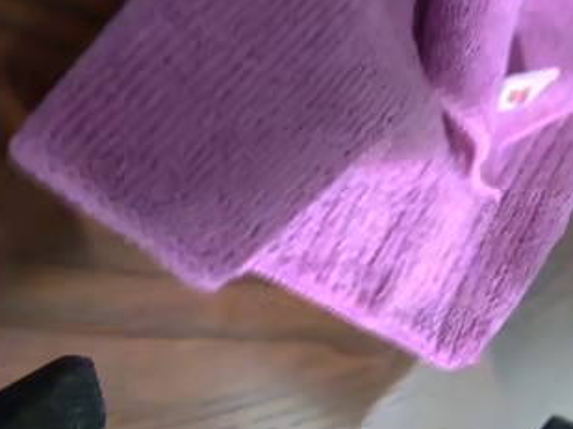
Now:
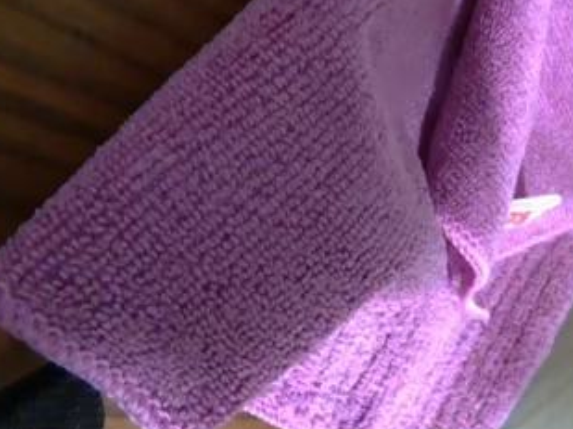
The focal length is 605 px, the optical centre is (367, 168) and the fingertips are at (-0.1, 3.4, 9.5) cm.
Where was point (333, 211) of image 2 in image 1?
[323, 68]
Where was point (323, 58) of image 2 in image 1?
out of view
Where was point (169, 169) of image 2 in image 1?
[170, 36]
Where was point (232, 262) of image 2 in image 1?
[234, 116]
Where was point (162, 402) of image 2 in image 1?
[188, 248]
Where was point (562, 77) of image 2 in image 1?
out of view
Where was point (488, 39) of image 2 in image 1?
out of view
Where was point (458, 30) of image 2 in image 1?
out of view
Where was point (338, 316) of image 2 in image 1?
[337, 168]
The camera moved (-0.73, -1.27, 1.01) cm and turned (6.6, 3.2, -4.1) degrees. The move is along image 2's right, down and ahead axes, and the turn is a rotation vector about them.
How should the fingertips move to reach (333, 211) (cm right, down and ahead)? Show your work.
Match in image 1: (323, 68)
Lens distortion: small
Corrected for the turn = (323, 68) rotated by (-6.6, -3.2, 4.1) degrees = (294, 134)
Shift in y = 134 - 211 = -77 px
Pixels from centre = 134 - 168 = -34 px
Depth = (focal length * move down - pixels from centre * move ahead) / shift = (605 * (-1.27) - (-34) * 1.01) / (-77) = (-768.35 - (-34.34)) / (-77) = -734.01 / (-77) = 9.5 cm
Right of the camera = (x - centre x) * depth / focal length = (333 - 367) * 9.5 / 605 = -0.5 cm
Down from the camera = (y - centre y) * depth / focal length = (211 - 168) * 9.5 / 605 = 0.7 cm
Offset = (right, down, depth) - fingertips = (-0.5, 0.7, 9.5) - (-0.1, 3.4, 9.5) = (-0.4, -2.7, 0.0) cm
Would the fingertips close on that exact spot? no
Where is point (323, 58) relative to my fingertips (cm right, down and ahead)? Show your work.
Match in image 1: out of view, so can't triangulate
Estimated depth ≈ 9.8 cm
Right of the camera = (x - centre x) * depth / focal length = (323 - 367) * 9.8 / 605 = -0.7 cm
Down from the camera = (y - centre y) * depth / focal length = (58 - 168) * 9.8 / 605 = -1.8 cm
Offset = (right, down, depth) - fingertips = (-0.7, -1.8, 9.8) - (-0.1, 3.4, 9.5) = (-0.6, -5.2, 0.3) cm
Would the fingertips close on that exact spot? no
